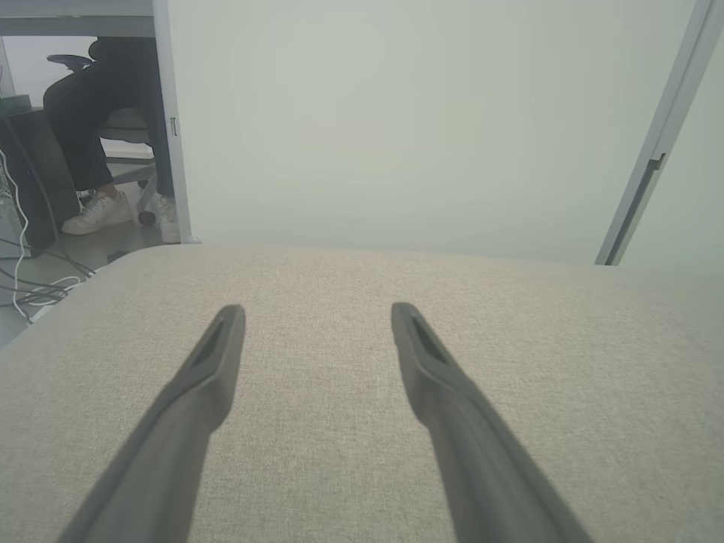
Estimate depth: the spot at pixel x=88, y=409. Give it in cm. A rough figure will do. That's 25 cm.
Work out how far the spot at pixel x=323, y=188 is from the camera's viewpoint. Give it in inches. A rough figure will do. About 33 in from the camera.
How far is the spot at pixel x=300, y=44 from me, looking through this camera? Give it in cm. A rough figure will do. Approximately 72 cm.
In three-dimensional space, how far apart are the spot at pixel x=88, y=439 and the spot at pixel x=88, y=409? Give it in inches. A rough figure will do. 1 in
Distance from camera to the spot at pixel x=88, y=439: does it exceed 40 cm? No.
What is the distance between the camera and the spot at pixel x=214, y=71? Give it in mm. 727 mm.
